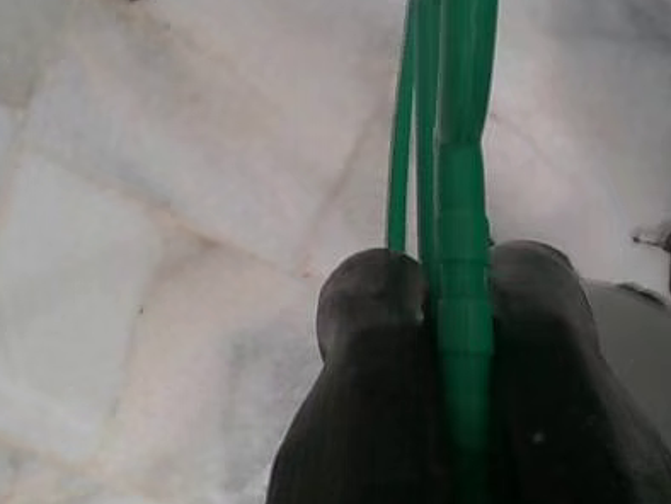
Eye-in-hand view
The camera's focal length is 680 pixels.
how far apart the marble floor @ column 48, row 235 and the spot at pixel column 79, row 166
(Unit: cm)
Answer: ~6.8 centimeters
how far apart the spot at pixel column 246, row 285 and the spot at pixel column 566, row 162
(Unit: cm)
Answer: ~30.1 centimeters
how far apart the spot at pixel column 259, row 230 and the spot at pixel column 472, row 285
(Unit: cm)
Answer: ~53.9 centimeters
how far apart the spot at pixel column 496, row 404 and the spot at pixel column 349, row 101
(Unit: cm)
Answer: ~54.2 centimeters
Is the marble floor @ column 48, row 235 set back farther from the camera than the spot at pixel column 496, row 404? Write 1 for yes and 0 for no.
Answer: 1
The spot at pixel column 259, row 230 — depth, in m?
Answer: ~0.605 meters
